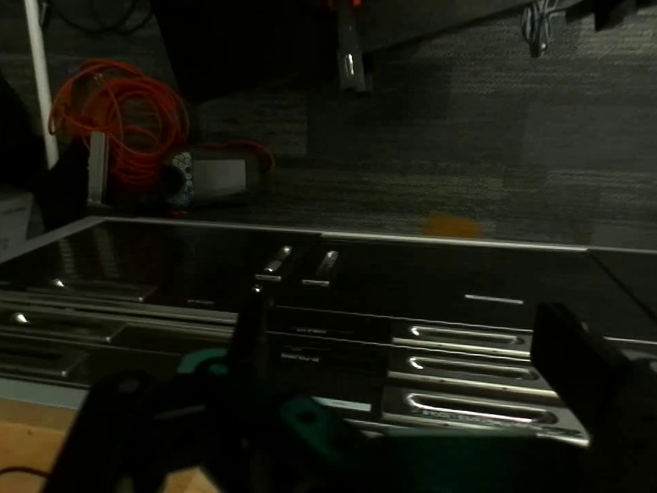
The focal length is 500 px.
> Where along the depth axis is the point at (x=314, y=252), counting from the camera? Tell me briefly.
Somewhere near 107.9 centimeters.
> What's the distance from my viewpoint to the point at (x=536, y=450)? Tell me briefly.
Its depth is about 9.3 centimeters.
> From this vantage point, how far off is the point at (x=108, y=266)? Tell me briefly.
Roughly 95.7 centimeters from the viewpoint.
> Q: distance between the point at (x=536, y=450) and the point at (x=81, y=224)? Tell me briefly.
approx 136.9 centimeters
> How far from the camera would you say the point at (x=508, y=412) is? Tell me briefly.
Looks like 55.3 centimeters.
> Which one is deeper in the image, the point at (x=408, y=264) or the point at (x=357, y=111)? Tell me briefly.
The point at (x=357, y=111) is the farther one.
